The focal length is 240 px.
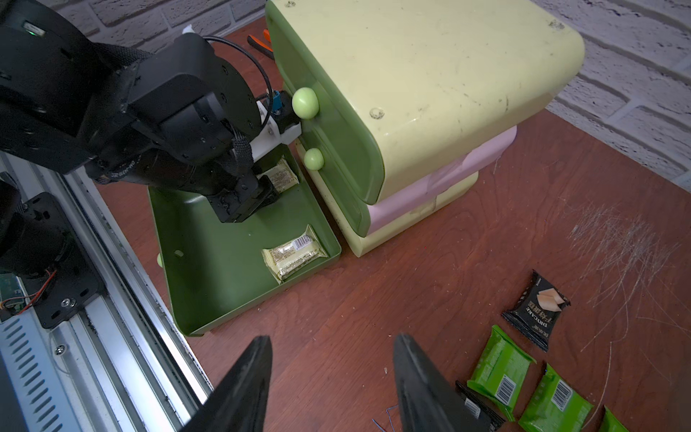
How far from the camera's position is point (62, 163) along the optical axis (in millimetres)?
160

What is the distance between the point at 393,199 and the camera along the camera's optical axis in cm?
22.0

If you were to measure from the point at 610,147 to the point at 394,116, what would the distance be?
1.810 feet

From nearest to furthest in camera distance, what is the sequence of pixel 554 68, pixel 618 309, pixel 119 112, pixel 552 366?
pixel 119 112
pixel 554 68
pixel 552 366
pixel 618 309

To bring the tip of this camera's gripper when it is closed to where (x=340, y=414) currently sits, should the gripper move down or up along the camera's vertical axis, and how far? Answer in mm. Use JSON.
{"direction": "down", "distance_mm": 162}

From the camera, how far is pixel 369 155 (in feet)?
0.512

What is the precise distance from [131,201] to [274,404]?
1.136 feet

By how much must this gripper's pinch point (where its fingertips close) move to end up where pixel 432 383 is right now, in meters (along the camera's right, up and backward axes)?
(0.028, 0.004, 0.024)

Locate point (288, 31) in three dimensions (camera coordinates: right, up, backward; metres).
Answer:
(-0.039, 0.138, -0.198)

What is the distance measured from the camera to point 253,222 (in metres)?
0.361

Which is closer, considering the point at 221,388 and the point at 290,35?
the point at 221,388

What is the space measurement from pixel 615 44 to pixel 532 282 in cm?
38.3

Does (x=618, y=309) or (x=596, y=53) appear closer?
(x=618, y=309)

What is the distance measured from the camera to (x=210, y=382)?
0.927ft

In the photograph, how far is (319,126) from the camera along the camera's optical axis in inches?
8.71

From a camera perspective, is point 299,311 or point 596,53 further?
point 596,53

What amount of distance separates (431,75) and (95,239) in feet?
1.568

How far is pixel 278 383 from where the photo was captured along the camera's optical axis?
0.283 meters

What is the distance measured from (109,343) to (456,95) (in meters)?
0.443

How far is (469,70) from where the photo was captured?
17.2 centimetres

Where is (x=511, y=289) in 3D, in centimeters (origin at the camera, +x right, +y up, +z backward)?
(24.3, -9.9, -33.5)

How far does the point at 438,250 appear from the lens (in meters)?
0.354

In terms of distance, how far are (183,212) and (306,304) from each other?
223mm

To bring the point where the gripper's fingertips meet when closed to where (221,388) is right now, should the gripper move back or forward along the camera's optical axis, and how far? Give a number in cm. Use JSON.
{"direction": "back", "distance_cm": 2.9}

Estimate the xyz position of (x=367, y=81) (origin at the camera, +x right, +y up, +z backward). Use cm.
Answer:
(2.3, 8.5, -16.9)

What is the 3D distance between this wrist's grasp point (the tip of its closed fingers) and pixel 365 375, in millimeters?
236

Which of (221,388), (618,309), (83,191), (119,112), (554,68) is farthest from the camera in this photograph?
(83,191)
